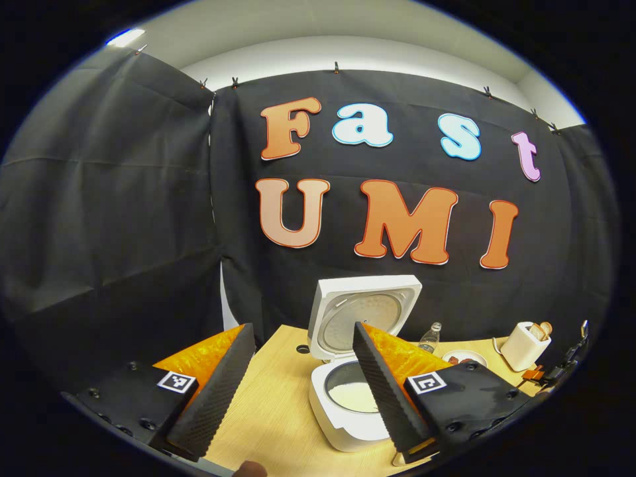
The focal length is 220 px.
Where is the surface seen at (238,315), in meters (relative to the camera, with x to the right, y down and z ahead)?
(-0.409, 0.458, 0.979)

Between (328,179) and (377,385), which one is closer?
(377,385)

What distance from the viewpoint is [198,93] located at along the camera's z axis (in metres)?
0.665

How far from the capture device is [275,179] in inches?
31.43

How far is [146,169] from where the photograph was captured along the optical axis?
19.58 inches

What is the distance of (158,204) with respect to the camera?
56.9cm

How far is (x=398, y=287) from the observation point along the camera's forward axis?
0.375 meters

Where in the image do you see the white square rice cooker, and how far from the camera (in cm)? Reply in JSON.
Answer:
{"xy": [348, 398], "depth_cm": 36.8}

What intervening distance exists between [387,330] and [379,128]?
740 mm

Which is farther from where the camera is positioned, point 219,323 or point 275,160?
point 219,323

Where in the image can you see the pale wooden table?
(275, 410)

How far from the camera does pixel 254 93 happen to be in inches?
29.75

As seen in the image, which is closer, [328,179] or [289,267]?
[328,179]

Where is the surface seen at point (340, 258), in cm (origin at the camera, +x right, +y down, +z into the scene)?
(8.3, 8.5, 77.8)

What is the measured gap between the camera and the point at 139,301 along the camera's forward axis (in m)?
0.461

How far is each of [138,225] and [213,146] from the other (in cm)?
57.1

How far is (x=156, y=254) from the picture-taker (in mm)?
556

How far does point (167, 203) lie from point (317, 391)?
792mm

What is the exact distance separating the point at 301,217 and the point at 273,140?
1.256 feet
